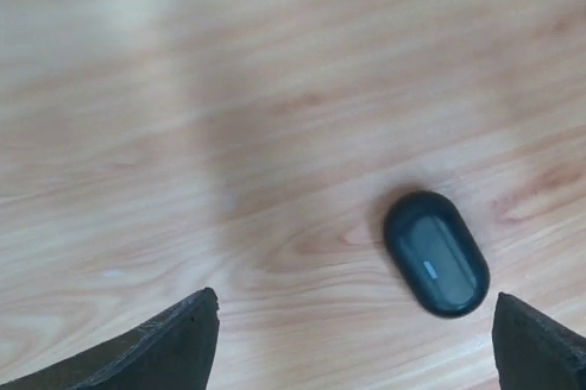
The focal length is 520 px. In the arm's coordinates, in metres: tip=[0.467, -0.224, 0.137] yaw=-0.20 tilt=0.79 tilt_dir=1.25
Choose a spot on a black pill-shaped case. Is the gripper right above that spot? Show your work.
Black pill-shaped case: at (432, 245)
Going straight down, the gripper lands at: (326, 254)
Error right in the picture: about 0.048 m
Error up in the picture: about 0.007 m
Picture right, in the arm's axes = (cos(yaw), sin(yaw)) = (cos(-0.20), sin(-0.20)) = (0.980, -0.199)
Picture up, in the arm's axes = (-sin(yaw), cos(yaw)) = (0.199, 0.980)
Move = error right * picture right + error up * picture up = 0.048 * (0.980, -0.199) + 0.007 * (0.199, 0.980) = (0.048, -0.003) m
New position = tip + move = (0.467, -0.224) + (0.048, -0.003) = (0.515, -0.227) m
Distance to move = sqrt(0.048^2 + (-0.003)^2) = 0.048 m
Lined up (within 0.02 m)? 0.048 >= 0.02, so no
